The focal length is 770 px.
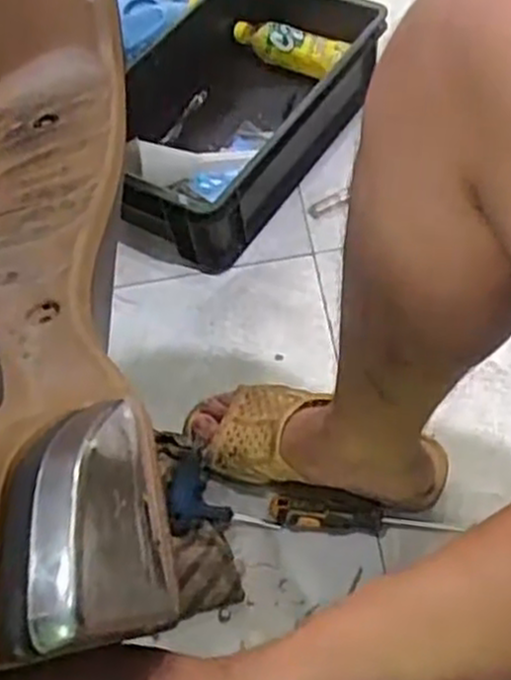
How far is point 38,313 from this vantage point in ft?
1.663

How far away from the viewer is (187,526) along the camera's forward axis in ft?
2.533

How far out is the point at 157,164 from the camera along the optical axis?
101.9 centimetres

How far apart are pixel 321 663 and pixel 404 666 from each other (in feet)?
0.116

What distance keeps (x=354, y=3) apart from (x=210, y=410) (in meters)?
0.677

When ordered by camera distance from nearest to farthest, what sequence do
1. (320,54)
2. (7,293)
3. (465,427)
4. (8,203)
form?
(7,293)
(8,203)
(465,427)
(320,54)

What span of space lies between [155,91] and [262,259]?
0.333 meters

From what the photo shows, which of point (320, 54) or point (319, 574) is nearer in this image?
point (319, 574)

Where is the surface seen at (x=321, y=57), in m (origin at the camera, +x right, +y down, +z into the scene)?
(0.100, -0.427, 1.133)

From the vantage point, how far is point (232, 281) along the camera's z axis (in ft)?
3.168

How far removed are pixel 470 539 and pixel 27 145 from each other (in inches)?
19.17

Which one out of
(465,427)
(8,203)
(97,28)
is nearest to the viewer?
(8,203)

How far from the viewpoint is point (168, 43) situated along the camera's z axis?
3.593 feet

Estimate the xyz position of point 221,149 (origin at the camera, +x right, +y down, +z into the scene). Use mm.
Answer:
(-47, -268, 1072)

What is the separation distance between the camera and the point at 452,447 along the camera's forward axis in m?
0.817

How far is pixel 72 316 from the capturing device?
499 millimetres

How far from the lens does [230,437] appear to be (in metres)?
0.792

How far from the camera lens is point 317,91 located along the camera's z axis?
3.258 ft

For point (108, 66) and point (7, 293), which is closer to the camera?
point (7, 293)

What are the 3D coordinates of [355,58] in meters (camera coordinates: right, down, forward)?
(0.134, -0.378, 1.007)

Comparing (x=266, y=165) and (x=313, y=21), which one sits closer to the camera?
(x=266, y=165)

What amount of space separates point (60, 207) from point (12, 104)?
190mm

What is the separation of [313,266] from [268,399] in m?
0.234
